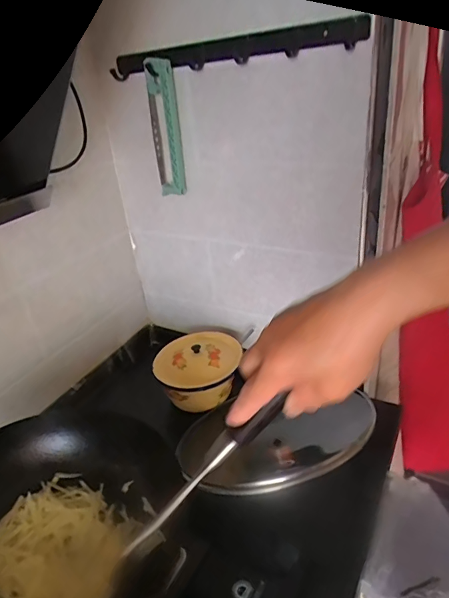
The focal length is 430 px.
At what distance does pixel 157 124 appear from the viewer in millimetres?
744

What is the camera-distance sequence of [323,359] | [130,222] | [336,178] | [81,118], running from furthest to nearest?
[130,222], [81,118], [336,178], [323,359]

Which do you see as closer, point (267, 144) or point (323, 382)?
point (323, 382)

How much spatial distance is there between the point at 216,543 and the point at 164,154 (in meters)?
0.629

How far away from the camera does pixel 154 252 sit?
89.7 centimetres

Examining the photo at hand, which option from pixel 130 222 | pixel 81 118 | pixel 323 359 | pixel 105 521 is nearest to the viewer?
pixel 323 359

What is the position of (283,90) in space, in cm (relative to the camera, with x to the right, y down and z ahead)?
(8.5, -30.1, 62.4)

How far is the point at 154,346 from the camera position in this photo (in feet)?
3.356

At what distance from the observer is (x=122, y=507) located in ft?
1.803

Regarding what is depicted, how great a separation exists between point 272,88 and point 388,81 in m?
0.159

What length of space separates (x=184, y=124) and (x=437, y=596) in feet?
2.607

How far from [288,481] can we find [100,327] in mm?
544

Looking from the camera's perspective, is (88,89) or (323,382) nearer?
(323,382)

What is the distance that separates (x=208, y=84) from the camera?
681 millimetres

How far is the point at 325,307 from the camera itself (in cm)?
28.3

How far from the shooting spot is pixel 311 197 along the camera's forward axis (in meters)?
0.690

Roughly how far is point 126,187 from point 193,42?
31.1 centimetres

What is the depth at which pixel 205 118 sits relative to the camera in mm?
711

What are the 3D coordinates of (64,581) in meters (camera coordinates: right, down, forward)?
(-0.175, 0.310, 0.476)

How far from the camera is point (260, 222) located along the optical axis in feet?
2.432

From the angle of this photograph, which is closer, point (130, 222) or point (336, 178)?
point (336, 178)

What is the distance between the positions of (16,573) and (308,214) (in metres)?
0.615

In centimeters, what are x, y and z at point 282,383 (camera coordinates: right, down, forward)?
(3.9, 5.7, 29.3)
